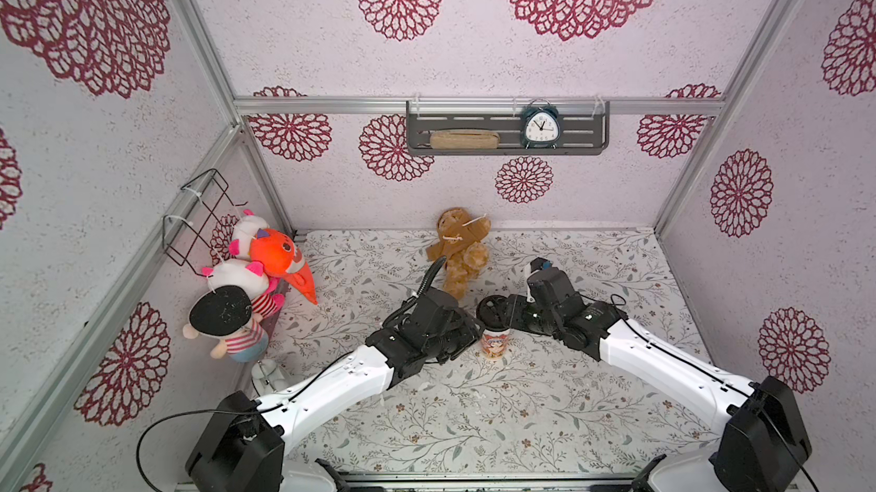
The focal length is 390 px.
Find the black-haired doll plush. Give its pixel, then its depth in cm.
(226, 313), 78.0 cm
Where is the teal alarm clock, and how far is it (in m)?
(541, 123), 0.915 m
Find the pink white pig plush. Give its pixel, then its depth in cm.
(238, 270), 85.8 cm
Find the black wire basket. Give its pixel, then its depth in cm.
(190, 242), 76.6 cm
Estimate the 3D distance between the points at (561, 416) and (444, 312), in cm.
43.7
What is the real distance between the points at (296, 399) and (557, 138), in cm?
77.0
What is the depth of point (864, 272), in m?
0.653
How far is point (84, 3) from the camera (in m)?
0.586
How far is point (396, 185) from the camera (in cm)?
115.6
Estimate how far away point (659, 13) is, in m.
0.815
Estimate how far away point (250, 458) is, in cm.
41.0
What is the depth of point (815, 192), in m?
0.742
